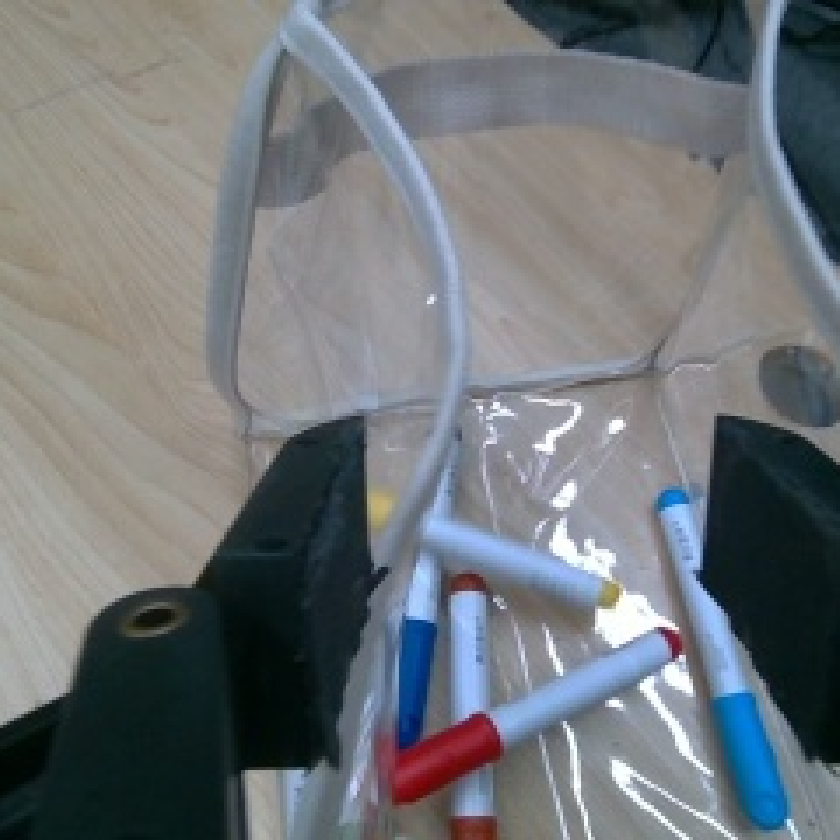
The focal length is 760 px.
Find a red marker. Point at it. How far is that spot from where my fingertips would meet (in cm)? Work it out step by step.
Where the fingertips would meet: at (534, 479), depth ≈ 11.2 cm
Red marker: at (456, 750), depth ≈ 25.9 cm
Forward = object depth - fingertip depth = 25.9 - 11.2 = 14.7 cm
Right of the fingertips ≈ -1.5 cm
Down from the fingertips ≈ 10.4 cm
Distance = √(forward² + right² + down²) = √(14.7² + (-1.5)² + 10.4²) = 18.1 cm
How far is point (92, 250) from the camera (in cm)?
38.0
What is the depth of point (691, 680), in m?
0.306
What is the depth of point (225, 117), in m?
0.437
